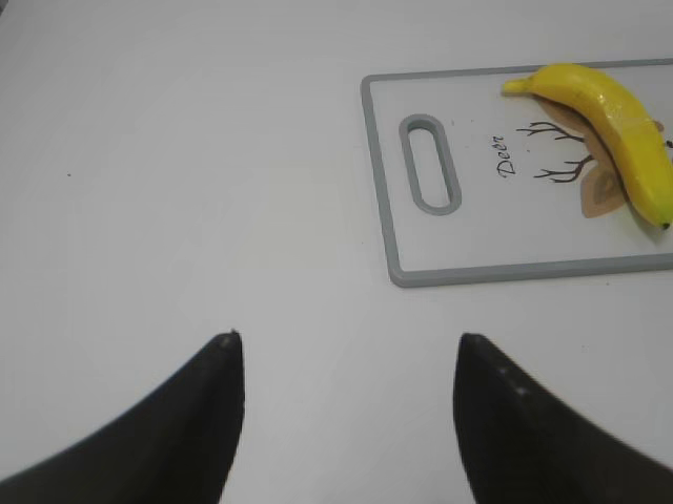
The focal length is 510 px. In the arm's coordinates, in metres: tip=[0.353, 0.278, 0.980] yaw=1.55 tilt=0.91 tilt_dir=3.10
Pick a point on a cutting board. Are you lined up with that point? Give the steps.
Cutting board: at (498, 188)
Spot straight below the gripper: (330, 488)
Offset right in the image ≈ 0.133 m
Offset up in the image ≈ 0.224 m
Image right, in the arm's axes = (cos(yaw), sin(yaw)) = (cos(1.55), sin(1.55)) = (0.021, 1.000)
Image up, in the arm's axes = (-sin(yaw), cos(yaw)) = (-1.000, 0.021)
Move = offset right × image right + offset up × image up = 0.133 × (0.021, 1.000) + 0.224 × (-1.000, 0.021) = (-0.221, 0.138) m
New position = tip + move = (0.353, 0.278) + (-0.221, 0.138) = (0.132, 0.416) m
Length of the move = √((-0.221)² + 0.138²) = 0.261 m
Lined up (within 0.02 m)? 0.261 ≥ 0.02, so no
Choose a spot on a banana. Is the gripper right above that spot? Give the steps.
Banana: at (620, 120)
Spot straight below the gripper: (330, 488)
Offset right in the image ≈ 0.230 m
Offset up in the image ≈ 0.271 m
Image right, in the arm's axes = (cos(yaw), sin(yaw)) = (cos(1.55), sin(1.55)) = (0.021, 1.000)
Image up, in the arm's axes = (-sin(yaw), cos(yaw)) = (-1.000, 0.021)
Move = offset right × image right + offset up × image up = 0.230 × (0.021, 1.000) + 0.271 × (-1.000, 0.021) = (-0.266, 0.236) m
New position = tip + move = (0.353, 0.278) + (-0.266, 0.236) = (0.087, 0.514) m
Length of the move = √((-0.266)² + 0.236²) = 0.356 m
Lined up (within 0.02 m)? 0.356 ≥ 0.02, so no
